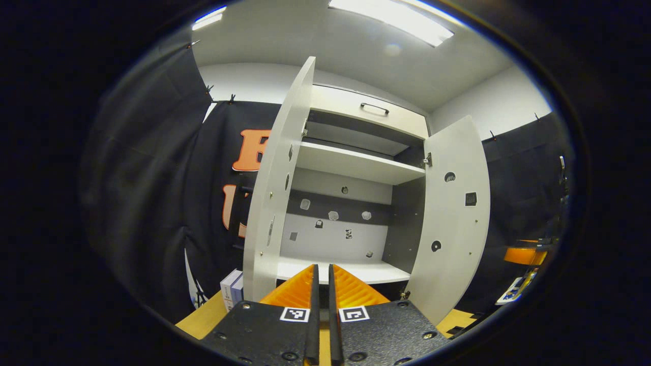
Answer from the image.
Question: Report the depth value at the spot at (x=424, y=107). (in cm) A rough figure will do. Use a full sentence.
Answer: In camera coordinates, the spot at (x=424, y=107) has a depth of 186 centimeters.

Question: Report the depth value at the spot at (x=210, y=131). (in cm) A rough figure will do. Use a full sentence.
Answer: In camera coordinates, the spot at (x=210, y=131) has a depth of 77 centimeters.

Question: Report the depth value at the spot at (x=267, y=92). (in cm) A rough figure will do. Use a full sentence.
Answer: In camera coordinates, the spot at (x=267, y=92) has a depth of 115 centimeters.

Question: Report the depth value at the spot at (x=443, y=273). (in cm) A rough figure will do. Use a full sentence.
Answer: In camera coordinates, the spot at (x=443, y=273) has a depth of 29 centimeters.

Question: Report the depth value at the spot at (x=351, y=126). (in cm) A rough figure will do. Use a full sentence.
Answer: In camera coordinates, the spot at (x=351, y=126) has a depth of 58 centimeters.

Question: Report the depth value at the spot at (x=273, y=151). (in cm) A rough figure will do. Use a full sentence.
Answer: In camera coordinates, the spot at (x=273, y=151) has a depth of 20 centimeters.

